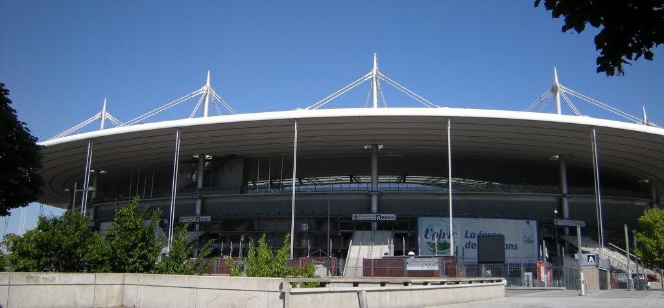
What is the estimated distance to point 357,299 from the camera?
15.0 meters

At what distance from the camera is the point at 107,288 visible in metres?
16.9

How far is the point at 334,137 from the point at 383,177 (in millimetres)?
23552

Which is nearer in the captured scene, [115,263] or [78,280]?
[78,280]

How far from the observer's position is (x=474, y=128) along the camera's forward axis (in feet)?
157

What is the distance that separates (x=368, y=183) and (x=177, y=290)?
43.9m

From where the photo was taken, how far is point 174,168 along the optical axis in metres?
50.3

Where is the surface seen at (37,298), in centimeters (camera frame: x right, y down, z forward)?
(-785, 385, 1580)

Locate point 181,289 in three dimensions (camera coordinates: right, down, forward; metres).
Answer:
(-3.95, 3.55, 15.53)

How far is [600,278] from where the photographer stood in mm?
42156

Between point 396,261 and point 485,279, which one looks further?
point 396,261

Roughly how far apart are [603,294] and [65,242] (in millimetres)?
26672

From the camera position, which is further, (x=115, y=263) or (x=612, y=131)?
(x=612, y=131)

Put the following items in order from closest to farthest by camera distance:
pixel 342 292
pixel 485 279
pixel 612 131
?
pixel 342 292 → pixel 485 279 → pixel 612 131

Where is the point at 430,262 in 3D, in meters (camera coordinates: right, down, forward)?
(5.27, 5.77, 31.61)

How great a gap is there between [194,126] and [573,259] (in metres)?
31.8

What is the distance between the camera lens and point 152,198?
201 feet

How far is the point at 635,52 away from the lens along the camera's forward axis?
7.47 m

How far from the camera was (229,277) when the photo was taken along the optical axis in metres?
14.3

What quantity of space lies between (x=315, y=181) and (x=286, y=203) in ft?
50.3

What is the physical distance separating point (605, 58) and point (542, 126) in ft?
135

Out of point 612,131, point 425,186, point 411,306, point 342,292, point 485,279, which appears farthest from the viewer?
point 425,186

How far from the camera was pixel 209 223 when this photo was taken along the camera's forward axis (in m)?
59.5
